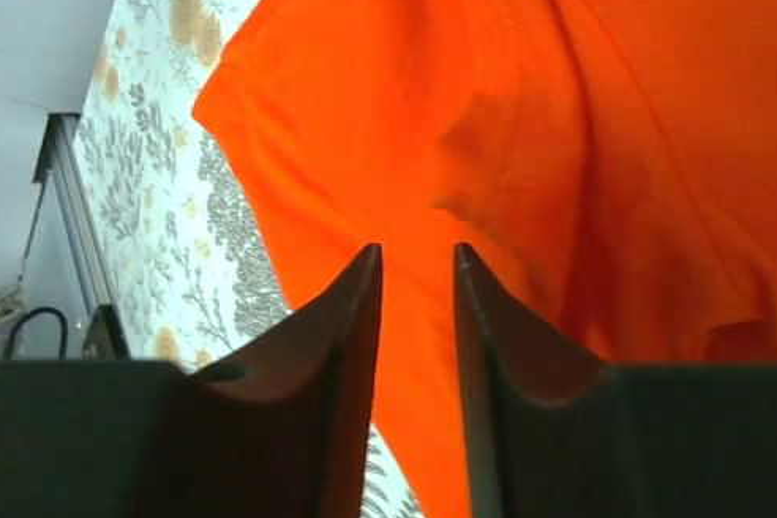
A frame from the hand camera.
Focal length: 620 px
| the cloth @ x=596, y=37 side relative to gripper (left/right) | right |
| forward distance from the fingertips along the gripper's axis to the cloth @ x=596, y=37 | 56 mm |
